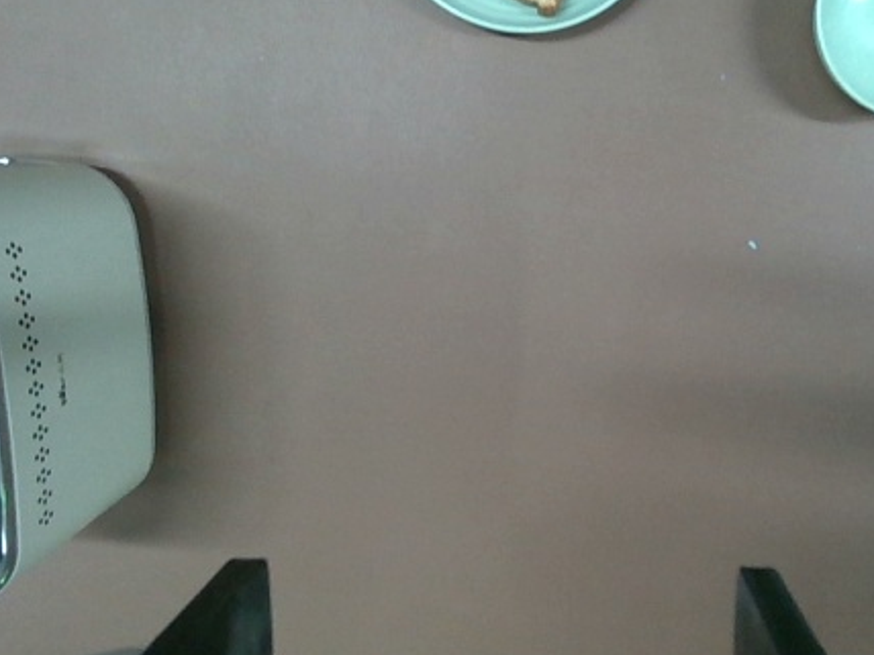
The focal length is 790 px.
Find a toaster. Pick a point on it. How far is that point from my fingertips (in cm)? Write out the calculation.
Where the fingertips would meet: pixel (504, 610), depth ≈ 16.4 cm
Toaster: pixel (23, 343), depth ≈ 43.9 cm
Forward = object depth - fingertip depth = 43.9 - 16.4 = 27.5 cm
Right of the fingertips ≈ -28.6 cm
Down from the fingertips ≈ -4.4 cm
Distance = √(forward² + right² + down²) = √(27.5² + (-28.6)² + (-4.4)²) = 39.9 cm
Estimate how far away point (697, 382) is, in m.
0.588
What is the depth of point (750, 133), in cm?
55.4
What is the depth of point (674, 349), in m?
0.584
